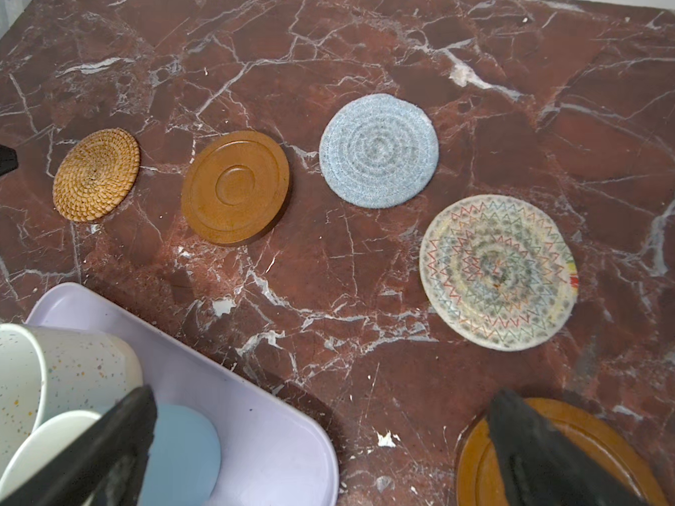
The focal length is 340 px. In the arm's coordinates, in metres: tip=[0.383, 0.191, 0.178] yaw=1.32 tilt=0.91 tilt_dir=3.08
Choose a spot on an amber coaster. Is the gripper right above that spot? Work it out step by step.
Amber coaster: pixel (237, 176)
Where the gripper would land: (368, 383)
Error right in the picture ≈ -0.113 m
Error up in the picture ≈ 0.169 m
Picture right, in the arm's axes = (cos(yaw), sin(yaw)) = (cos(1.32), sin(1.32)) = (0.248, 0.969)
Picture up, in the arm's axes = (-sin(yaw), cos(yaw)) = (-0.969, 0.248)
Move = error right × picture right + error up × picture up = -0.113 × (0.248, 0.969) + 0.169 × (-0.969, 0.248) = (-0.192, -0.068) m
Target = tip + move = (0.383, 0.191) + (-0.192, -0.068) = (0.191, 0.123) m
Distance to move = √((-0.192)² + (-0.068)²) = 0.204 m
Lined up (within 0.02 m)? 0.204 ≥ 0.02, so no
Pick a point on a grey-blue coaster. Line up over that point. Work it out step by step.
Grey-blue coaster: pixel (377, 145)
Where the gripper would land: (368, 383)
Error right in the picture ≈ 0.022 m
Error up in the picture ≈ 0.181 m
Picture right, in the arm's axes = (cos(yaw), sin(yaw)) = (cos(1.32), sin(1.32)) = (0.248, 0.969)
Picture up, in the arm's axes = (-sin(yaw), cos(yaw)) = (-0.969, 0.248)
Move = error right × picture right + error up × picture up = 0.022 × (0.248, 0.969) + 0.181 × (-0.969, 0.248) = (-0.170, 0.066) m
Target = tip + move = (0.383, 0.191) + (-0.170, 0.066) = (0.213, 0.257) m
Distance to move = √((-0.170)² + 0.066²) = 0.182 m
Already lined up (within 0.02 m)? 0.182 ≥ 0.02, so no
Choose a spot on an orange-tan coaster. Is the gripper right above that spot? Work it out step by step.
Orange-tan coaster: pixel (97, 172)
Where the gripper would land: (368, 383)
Error right in the picture ≈ -0.281 m
Error up in the picture ≈ 0.197 m
Picture right, in the arm's axes = (cos(yaw), sin(yaw)) = (cos(1.32), sin(1.32)) = (0.248, 0.969)
Picture up, in the arm's axes = (-sin(yaw), cos(yaw)) = (-0.969, 0.248)
Move = error right × picture right + error up × picture up = -0.281 × (0.248, 0.969) + 0.197 × (-0.969, 0.248) = (-0.261, -0.223) m
Target = tip + move = (0.383, 0.191) + (-0.261, -0.223) = (0.122, -0.032) m
Distance to move = √((-0.261)² + (-0.223)²) = 0.343 m
Lined up (within 0.02 m)? 0.343 ≥ 0.02, so no
